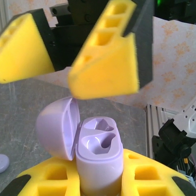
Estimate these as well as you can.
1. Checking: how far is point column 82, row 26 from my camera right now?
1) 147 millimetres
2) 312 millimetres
1)
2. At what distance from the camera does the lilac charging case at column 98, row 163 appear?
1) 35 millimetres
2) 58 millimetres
2)
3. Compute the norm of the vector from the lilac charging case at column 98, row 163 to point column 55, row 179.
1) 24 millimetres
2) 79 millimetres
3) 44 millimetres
1)
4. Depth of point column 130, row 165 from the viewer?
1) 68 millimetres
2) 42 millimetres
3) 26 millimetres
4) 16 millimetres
1)
